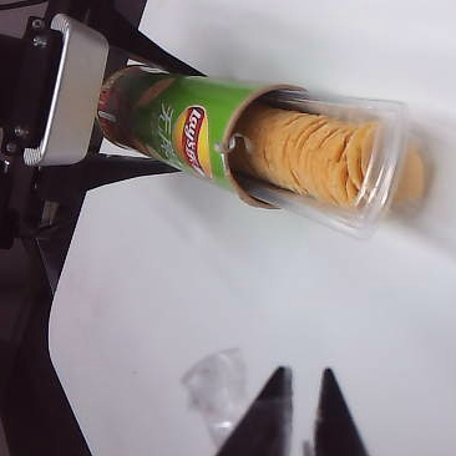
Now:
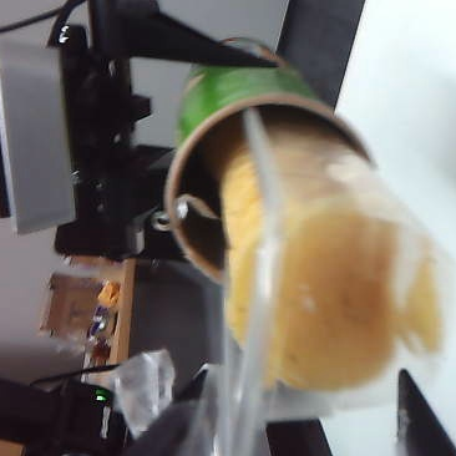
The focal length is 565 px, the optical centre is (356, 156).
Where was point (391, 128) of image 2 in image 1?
hidden
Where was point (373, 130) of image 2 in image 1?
hidden
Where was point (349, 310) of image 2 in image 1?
moved
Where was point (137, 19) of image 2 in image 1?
moved
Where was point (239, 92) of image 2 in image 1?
moved
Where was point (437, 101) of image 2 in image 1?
hidden
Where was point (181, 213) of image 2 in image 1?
moved
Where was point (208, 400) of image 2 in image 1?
on the gripper
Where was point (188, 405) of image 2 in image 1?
on the gripper
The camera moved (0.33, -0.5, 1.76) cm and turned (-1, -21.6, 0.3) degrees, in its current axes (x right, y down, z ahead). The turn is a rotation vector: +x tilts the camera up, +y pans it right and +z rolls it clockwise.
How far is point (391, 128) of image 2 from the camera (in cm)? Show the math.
In image 1: hidden, so can't triangulate
Depth ≈ 48.9 cm
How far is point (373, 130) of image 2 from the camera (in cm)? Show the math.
In image 1: hidden, so can't triangulate
Depth ≈ 52.4 cm
